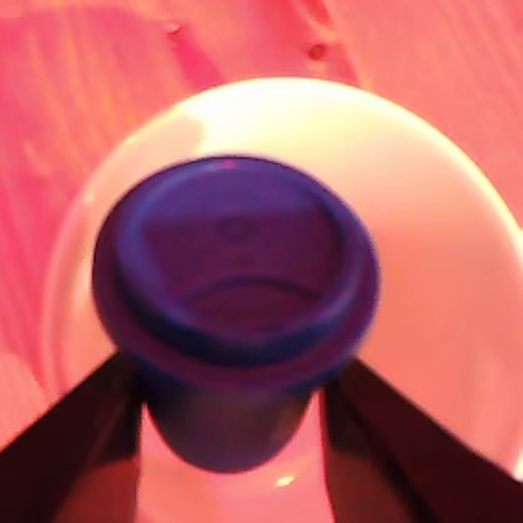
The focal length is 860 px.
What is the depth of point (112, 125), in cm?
22.6
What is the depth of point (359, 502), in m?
0.100
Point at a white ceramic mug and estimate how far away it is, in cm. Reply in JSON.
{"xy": [474, 284], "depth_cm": 15.2}
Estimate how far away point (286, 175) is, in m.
0.100
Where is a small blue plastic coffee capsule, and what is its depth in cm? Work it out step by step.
Pixel: (234, 271)
Edge pixels: (110, 212), (328, 378)
Span in the image = sqrt((328 - 110)^2 + (378 - 212)^2) = 274 px
Real span ≈ 3.0 cm
Distance = focal length * real span / span in the image = 860 * 3.0 / 274 = 9.4 cm
